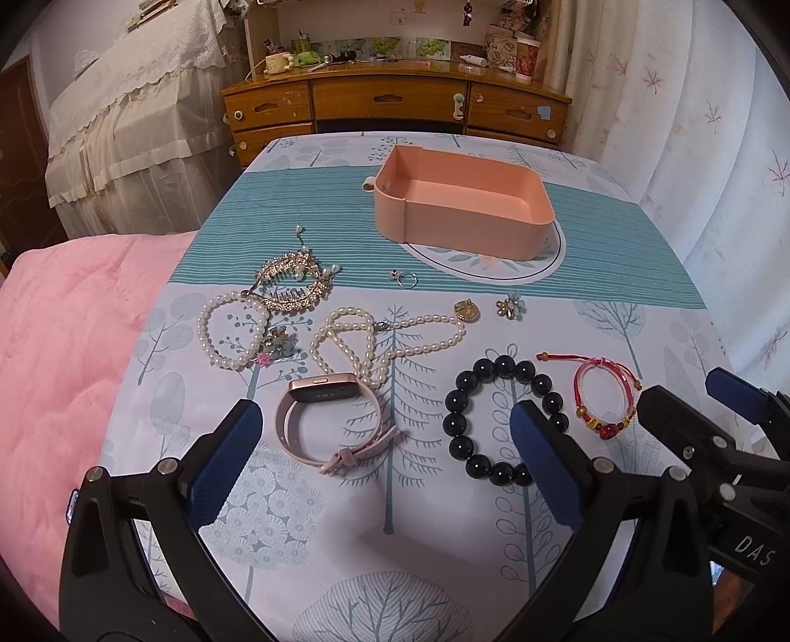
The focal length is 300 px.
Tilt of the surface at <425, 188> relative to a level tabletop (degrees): 3
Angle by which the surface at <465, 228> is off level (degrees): 88
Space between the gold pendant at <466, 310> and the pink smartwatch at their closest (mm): 91
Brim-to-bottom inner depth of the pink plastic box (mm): 46
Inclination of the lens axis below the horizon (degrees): 55
